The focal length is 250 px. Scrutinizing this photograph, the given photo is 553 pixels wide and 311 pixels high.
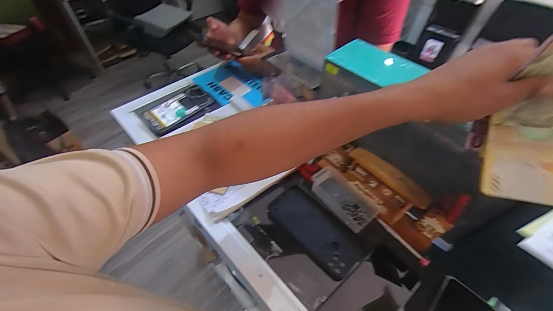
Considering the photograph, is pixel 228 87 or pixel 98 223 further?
pixel 228 87

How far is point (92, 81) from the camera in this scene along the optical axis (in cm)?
189.0

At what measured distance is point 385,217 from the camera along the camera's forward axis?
0.421 metres

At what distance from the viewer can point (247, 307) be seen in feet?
3.243

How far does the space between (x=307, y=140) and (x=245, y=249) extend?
23.0 centimetres

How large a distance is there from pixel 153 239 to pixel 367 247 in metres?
1.322

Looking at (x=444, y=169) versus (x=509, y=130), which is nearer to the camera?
(x=509, y=130)

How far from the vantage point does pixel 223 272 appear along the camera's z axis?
1.061m

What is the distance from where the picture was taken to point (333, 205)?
45.3cm

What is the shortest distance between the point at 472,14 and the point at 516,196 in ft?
7.452

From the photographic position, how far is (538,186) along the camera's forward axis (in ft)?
0.819

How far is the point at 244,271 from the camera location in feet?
1.234

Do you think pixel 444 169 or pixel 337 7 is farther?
pixel 337 7

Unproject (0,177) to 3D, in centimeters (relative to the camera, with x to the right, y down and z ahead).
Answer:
(-18.6, 1.5, 16.6)

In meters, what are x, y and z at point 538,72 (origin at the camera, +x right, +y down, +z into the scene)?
(0.261, -0.082, 0.246)

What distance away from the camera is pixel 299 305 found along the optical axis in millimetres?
355

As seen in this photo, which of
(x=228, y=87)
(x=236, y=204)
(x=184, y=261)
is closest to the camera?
(x=236, y=204)

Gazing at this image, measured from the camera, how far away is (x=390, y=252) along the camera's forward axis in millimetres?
582

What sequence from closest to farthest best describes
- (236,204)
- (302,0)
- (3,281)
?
(3,281) < (236,204) < (302,0)

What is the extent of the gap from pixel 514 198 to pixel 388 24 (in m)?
0.473

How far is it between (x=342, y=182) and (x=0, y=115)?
5.736ft

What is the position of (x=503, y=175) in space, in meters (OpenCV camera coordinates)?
(0.241, 0.021, 0.261)

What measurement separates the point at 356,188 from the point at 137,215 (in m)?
0.356
